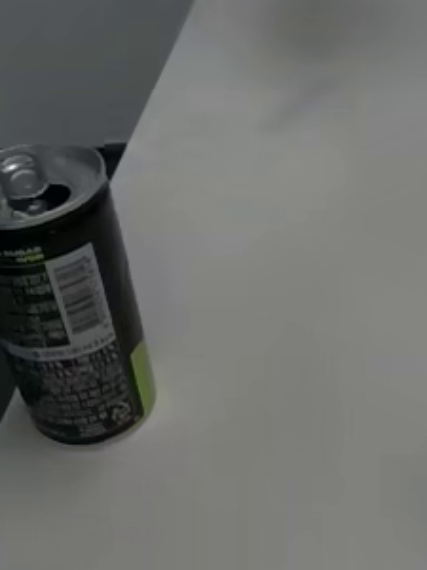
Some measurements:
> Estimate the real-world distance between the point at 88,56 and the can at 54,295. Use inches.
60.0 in
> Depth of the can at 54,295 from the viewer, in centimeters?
23.5 cm
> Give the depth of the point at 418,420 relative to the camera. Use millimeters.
281 mm
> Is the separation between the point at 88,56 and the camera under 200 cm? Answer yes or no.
Yes
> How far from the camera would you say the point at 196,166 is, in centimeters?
43.6 cm
